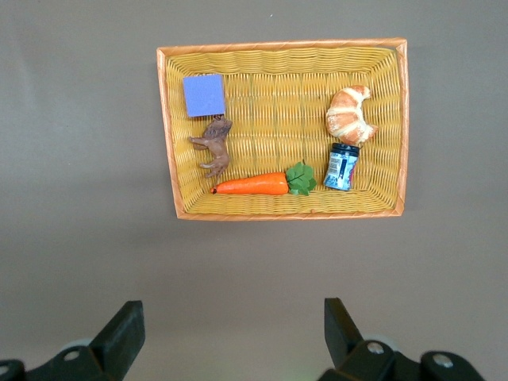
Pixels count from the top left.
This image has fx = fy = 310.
Query: What planar move lines the claw up with the croissant at (346,125), no forward motion?
A. right by 6.5 inches / up by 5.1 inches
B. left by 6.5 inches / up by 5.1 inches
C. left by 6.5 inches / down by 5.1 inches
D. right by 6.5 inches / down by 5.1 inches
Result: A
Query: To get the tool pointing straight at the purple block at (203,90), which way do I go and by how much?
A. left by 2.7 inches / down by 7.1 inches
B. right by 2.7 inches / up by 7.1 inches
C. left by 2.7 inches / up by 7.1 inches
D. right by 2.7 inches / down by 7.1 inches
Result: C
Query: How much further along its pointing direction must the tool tip go to reach the level of the purple block at (203,90)?
A. 13.5 inches
B. 28.1 inches
Result: A
Query: How far laterally do the gripper fingers have to travel to be aligned with the blue labelled can at (341,164)?
A. left by 6.3 inches
B. right by 6.3 inches
Result: B
Query: how far till the fingertips are even with the croissant at (346,125)
A. 1.8 inches
B. 14.3 inches
C. 7.2 inches
D. 3.6 inches
Result: B
Query: The blue labelled can at (341,164): how far in front of the fingers, along the direction the hand points?
A. 45.0 inches
B. 25.6 inches
C. 14.5 inches
D. 79.2 inches
Result: C
Query: What vertical offset, in the gripper frame, lies between the blue labelled can at (341,164) and the gripper's approach axis?
A. up by 2.5 inches
B. down by 2.5 inches
Result: A
